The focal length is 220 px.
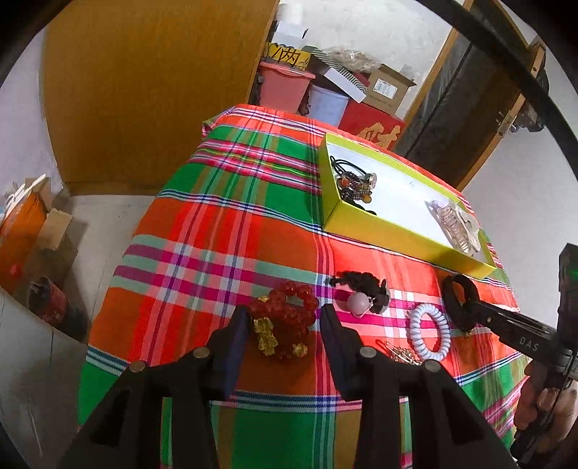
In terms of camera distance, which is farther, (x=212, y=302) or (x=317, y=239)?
(x=317, y=239)

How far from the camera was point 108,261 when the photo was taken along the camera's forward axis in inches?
22.61

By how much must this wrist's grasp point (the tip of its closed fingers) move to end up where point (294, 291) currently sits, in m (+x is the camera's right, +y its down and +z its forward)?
(0.005, -0.011, 0.001)

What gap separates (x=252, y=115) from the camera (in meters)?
0.30

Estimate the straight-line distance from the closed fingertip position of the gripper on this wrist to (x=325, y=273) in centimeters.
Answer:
4.5

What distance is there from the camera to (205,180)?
0.600 ft

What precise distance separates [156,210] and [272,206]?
97 mm

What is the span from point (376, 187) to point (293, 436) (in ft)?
0.92

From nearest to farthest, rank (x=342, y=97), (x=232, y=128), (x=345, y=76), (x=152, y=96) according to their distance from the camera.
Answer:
(x=232, y=128)
(x=152, y=96)
(x=345, y=76)
(x=342, y=97)

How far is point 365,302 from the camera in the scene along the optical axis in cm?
14.0

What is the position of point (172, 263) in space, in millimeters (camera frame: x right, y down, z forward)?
(-74, 7, 130)

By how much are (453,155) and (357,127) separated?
1.26m

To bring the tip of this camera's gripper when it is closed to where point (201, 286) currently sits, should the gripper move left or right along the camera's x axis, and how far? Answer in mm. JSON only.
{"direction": "left", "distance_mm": 52}

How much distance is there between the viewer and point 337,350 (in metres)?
0.09

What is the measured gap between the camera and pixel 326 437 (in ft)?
0.31

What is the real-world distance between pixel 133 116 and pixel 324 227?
712 mm

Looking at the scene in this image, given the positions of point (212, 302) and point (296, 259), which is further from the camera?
point (296, 259)

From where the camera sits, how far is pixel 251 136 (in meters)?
0.26

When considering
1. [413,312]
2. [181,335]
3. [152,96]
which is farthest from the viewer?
[152,96]

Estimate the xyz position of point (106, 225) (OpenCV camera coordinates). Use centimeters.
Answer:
(-68.7, -10.2, 63.7)

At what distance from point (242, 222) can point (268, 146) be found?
139 millimetres

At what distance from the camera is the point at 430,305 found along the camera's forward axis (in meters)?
0.17

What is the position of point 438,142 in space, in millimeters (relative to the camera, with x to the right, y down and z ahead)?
(1355, -981, 1471)

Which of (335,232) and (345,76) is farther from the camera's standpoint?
(345,76)

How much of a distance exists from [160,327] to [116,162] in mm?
820

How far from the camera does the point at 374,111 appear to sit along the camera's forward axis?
90.3 cm

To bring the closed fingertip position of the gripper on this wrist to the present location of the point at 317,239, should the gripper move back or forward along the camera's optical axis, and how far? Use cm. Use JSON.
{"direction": "forward", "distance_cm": 4.7}
